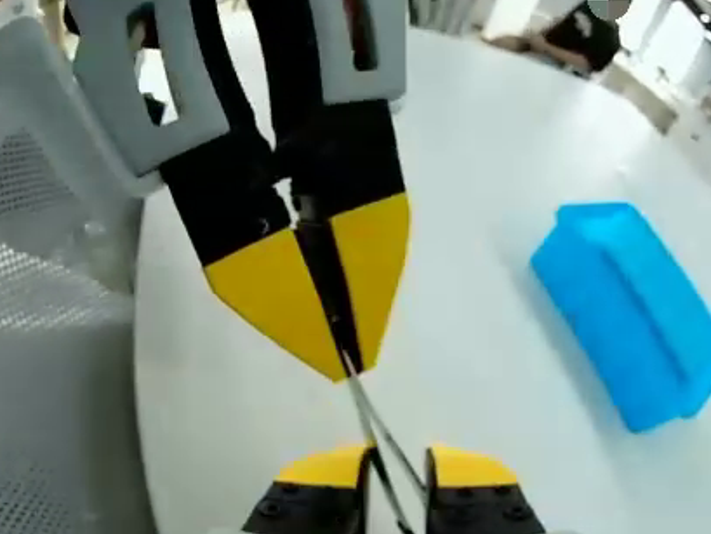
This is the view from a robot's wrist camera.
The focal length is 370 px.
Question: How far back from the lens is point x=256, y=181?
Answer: The depth is 74 mm.

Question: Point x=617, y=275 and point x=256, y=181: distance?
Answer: 316 mm

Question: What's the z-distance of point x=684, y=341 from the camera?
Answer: I'd say 212 mm.

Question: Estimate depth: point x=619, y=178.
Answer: Depth: 413 mm.

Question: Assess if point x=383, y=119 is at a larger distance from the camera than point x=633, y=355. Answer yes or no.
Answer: No.

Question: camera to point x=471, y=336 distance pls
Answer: I'd say 208 mm.

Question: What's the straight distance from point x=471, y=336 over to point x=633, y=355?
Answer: About 108 mm.

